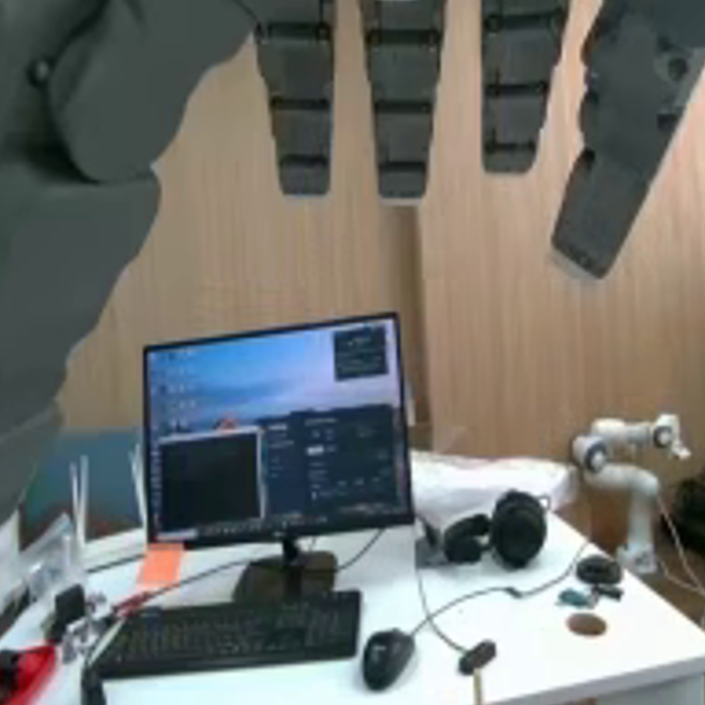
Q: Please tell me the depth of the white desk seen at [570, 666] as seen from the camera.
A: It's about 70 cm away.
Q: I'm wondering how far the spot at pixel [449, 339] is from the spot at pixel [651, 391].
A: My estimate is 123 cm.
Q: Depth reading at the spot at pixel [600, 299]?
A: Somewhere near 270 cm.
